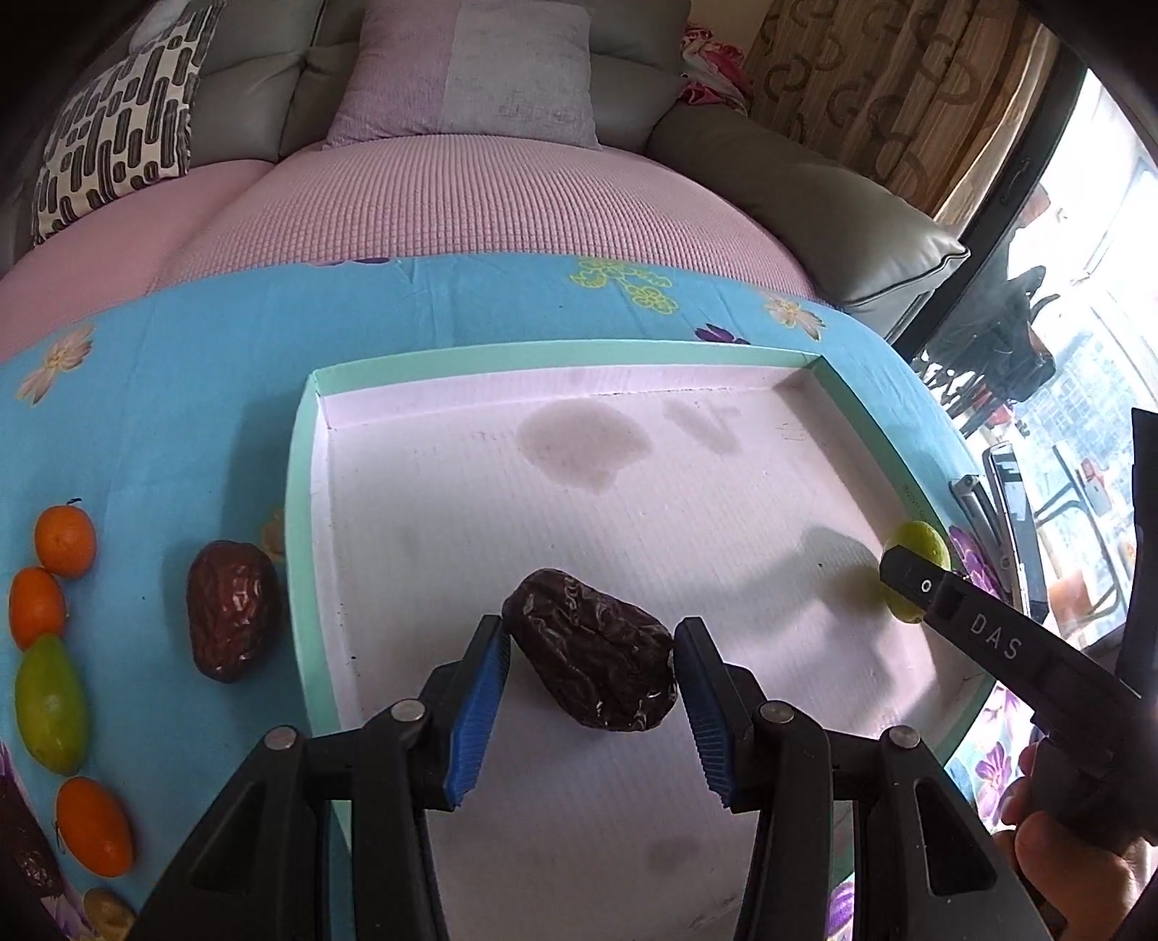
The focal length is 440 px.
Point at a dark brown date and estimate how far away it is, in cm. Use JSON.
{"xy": [231, 589], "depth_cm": 9.7}
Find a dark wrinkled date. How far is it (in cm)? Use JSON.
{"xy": [601, 655], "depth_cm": 10.5}
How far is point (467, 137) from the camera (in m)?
0.434
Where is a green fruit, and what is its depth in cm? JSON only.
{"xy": [918, 537], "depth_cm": 16.5}
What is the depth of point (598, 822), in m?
0.111
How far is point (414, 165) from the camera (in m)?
0.335
